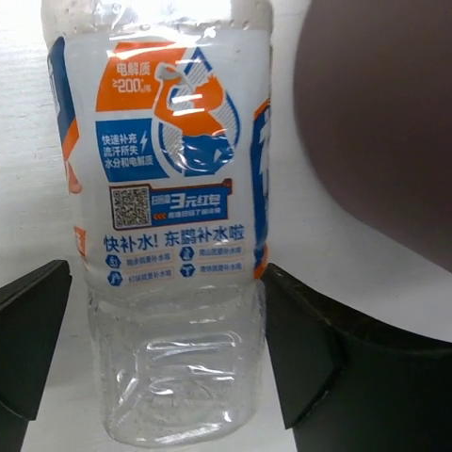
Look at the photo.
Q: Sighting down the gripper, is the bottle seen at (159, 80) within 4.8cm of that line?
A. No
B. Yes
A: A. No
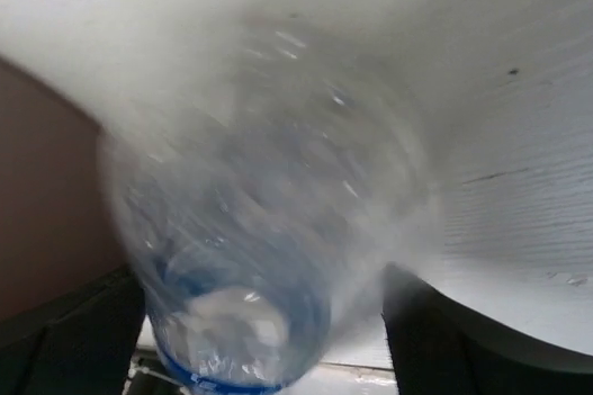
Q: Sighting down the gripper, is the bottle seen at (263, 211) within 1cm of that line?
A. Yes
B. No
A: B. No
